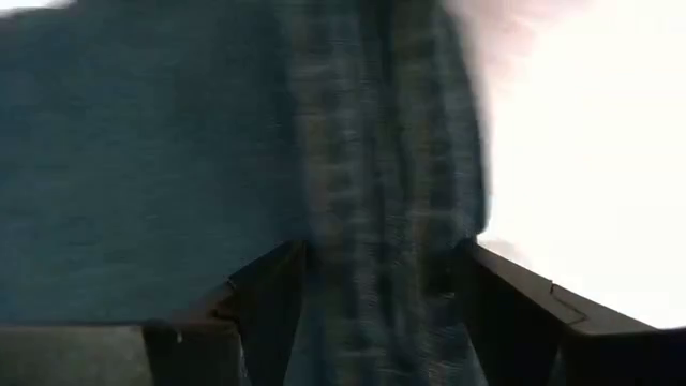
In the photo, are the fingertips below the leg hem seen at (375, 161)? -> Yes
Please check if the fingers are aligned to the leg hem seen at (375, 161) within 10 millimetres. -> No
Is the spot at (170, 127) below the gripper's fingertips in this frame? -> No
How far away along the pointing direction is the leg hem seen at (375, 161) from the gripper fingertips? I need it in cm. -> 1.1 centimetres
